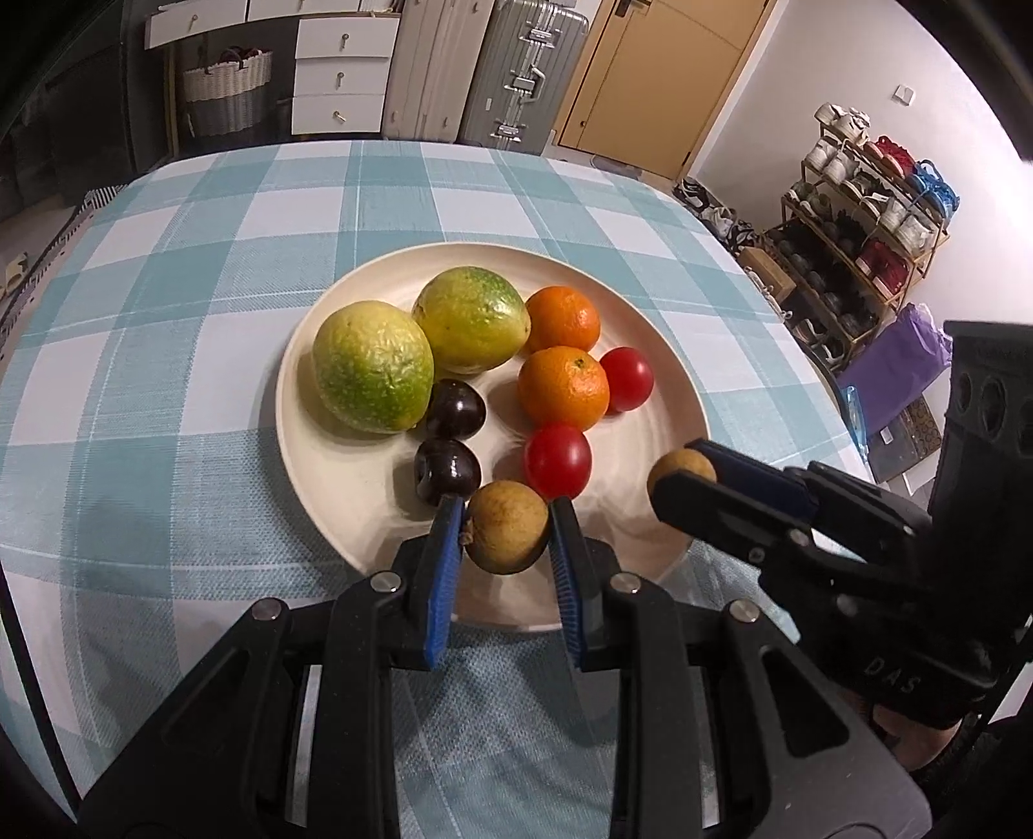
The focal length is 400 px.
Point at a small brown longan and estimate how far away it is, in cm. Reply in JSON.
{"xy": [507, 535], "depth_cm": 10.8}
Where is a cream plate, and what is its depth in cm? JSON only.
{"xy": [671, 413], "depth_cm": 20.0}
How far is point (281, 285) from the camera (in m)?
0.196
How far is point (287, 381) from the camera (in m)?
0.138
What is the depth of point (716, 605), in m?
0.157
